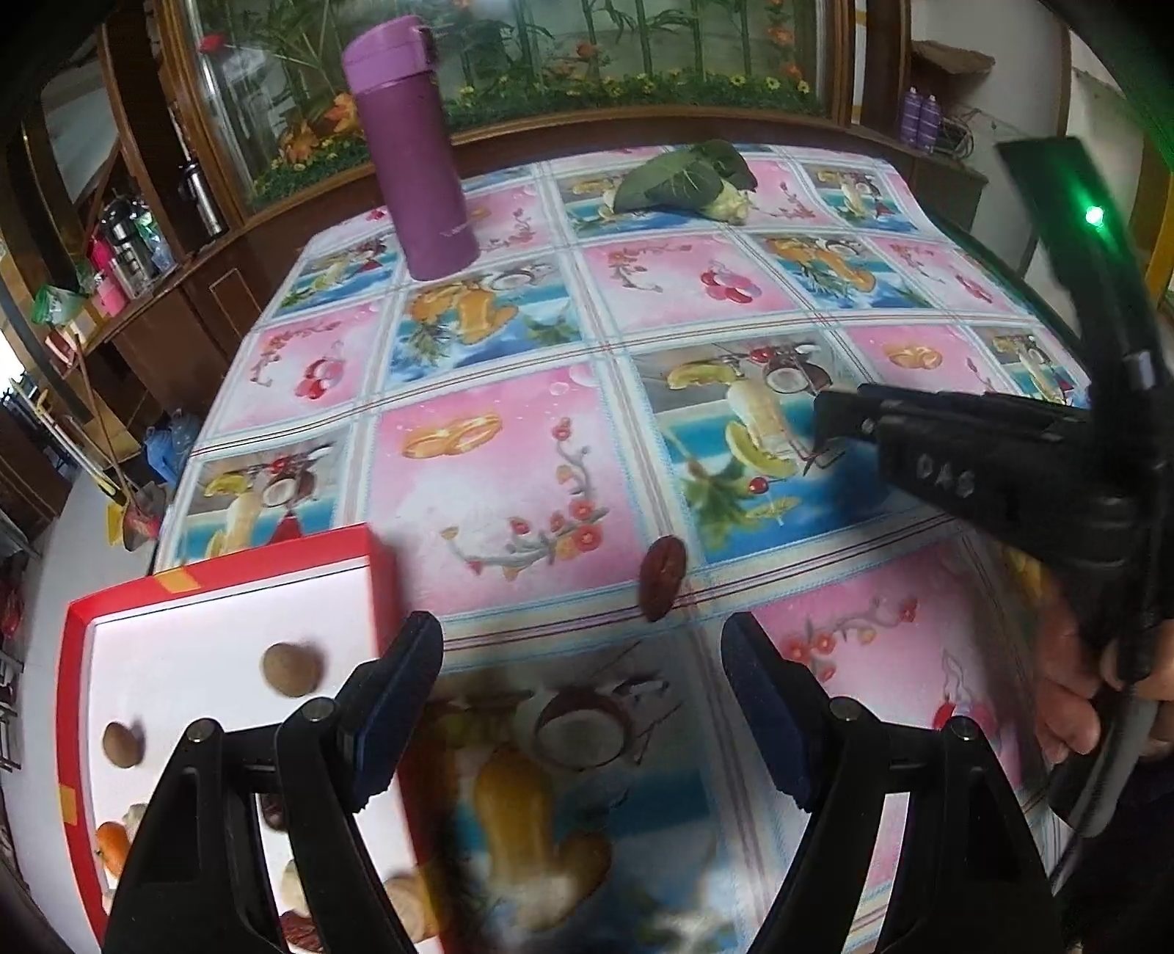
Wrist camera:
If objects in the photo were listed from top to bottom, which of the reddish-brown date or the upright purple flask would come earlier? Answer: the upright purple flask
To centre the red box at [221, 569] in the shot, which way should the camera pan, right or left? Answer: left
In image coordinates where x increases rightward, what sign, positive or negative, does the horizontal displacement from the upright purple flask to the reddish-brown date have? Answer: positive
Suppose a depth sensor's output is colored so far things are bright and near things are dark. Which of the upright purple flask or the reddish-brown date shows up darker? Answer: the reddish-brown date
